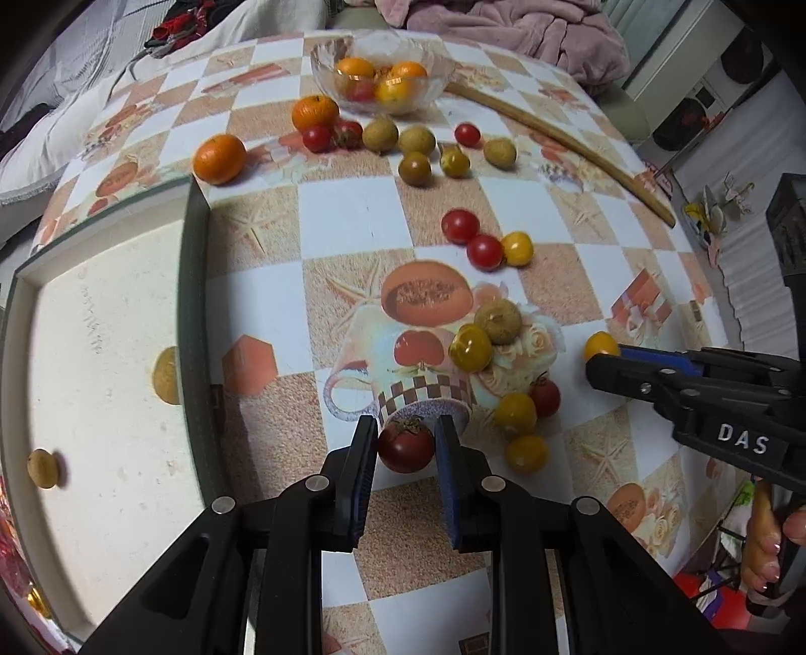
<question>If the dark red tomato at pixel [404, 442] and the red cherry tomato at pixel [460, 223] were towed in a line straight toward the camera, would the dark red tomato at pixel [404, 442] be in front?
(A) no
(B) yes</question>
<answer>B</answer>
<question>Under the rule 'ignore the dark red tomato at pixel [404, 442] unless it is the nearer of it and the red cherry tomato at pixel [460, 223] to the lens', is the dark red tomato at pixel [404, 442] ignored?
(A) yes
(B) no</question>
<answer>B</answer>
